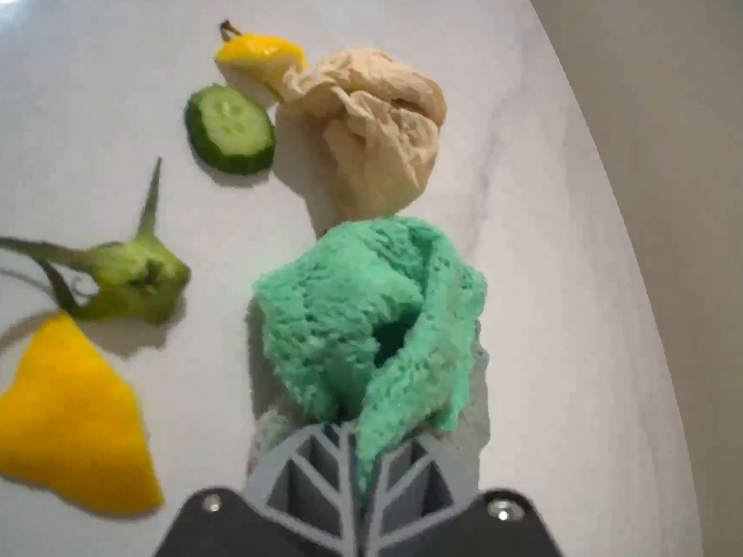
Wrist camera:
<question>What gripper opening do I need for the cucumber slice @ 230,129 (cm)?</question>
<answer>Just about 2.6 cm.</answer>
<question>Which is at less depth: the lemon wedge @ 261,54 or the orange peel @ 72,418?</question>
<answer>The orange peel is in front.</answer>
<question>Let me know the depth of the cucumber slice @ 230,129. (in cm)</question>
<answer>Estimated at 11.3 cm.</answer>
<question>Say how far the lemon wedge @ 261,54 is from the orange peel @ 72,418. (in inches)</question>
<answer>It's about 4.6 in.</answer>
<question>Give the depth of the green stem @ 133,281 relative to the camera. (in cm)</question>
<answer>That's 8.1 cm.</answer>
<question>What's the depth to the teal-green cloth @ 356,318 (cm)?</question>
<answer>Roughly 10.0 cm.</answer>
